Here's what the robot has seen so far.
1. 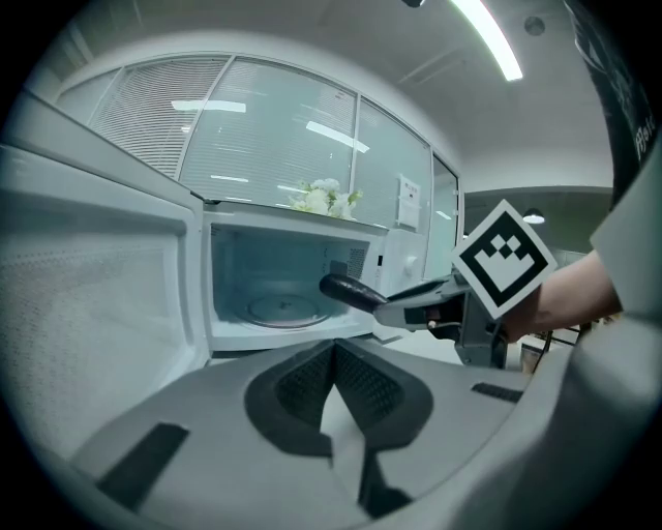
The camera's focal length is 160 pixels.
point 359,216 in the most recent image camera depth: 1.101 m
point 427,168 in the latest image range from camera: 1.430 m
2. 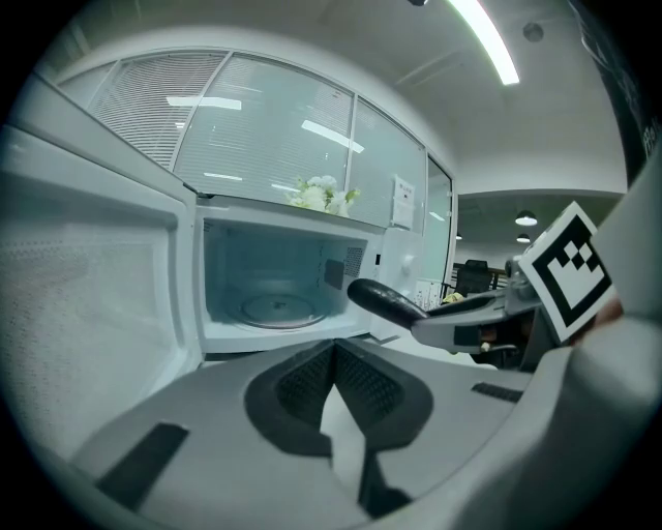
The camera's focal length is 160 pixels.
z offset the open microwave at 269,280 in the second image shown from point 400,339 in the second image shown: 0.137 m
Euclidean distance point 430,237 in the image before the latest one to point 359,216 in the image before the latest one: 1.066 m
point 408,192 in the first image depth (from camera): 1.309 m
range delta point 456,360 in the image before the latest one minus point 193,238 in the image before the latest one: 0.097 m
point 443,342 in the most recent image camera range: 0.117 m
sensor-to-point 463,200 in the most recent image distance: 2.116 m
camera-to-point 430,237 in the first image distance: 1.609 m
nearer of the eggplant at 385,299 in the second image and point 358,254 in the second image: the eggplant at 385,299 in the second image
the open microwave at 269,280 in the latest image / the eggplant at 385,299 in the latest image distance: 0.401 m
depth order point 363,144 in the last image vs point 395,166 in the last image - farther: point 395,166 in the last image
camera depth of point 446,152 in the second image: 1.749 m
